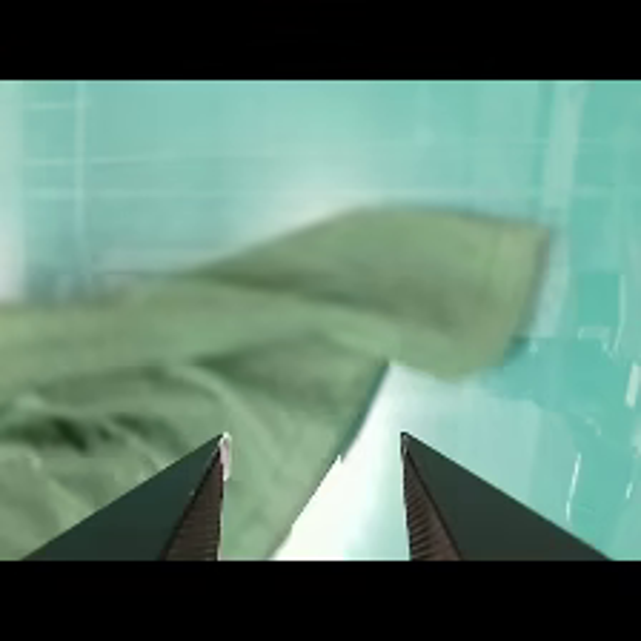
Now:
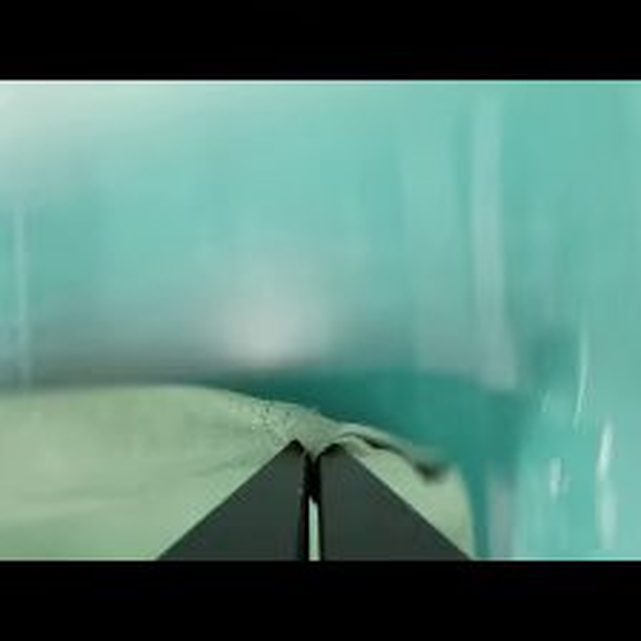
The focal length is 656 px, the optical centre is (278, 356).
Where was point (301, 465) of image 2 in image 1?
on the gripper
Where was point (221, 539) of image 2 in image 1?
on the gripper
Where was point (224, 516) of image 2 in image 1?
on the gripper
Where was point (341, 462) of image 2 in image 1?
on the gripper
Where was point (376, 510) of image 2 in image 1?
on the gripper
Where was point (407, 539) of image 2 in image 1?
on the gripper
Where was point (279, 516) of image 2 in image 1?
on the gripper
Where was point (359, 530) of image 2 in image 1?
on the gripper
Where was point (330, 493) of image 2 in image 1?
on the gripper
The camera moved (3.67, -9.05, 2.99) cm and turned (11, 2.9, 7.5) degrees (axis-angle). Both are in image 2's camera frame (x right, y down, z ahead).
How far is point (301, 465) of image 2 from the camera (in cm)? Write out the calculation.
Same point in image 1: it moves with the camera, so can't triangulate
Depth ≈ 14.8 cm
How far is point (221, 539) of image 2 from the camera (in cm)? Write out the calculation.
Same point in image 1: it moves with the camera, so can't triangulate
Depth ≈ 11.0 cm
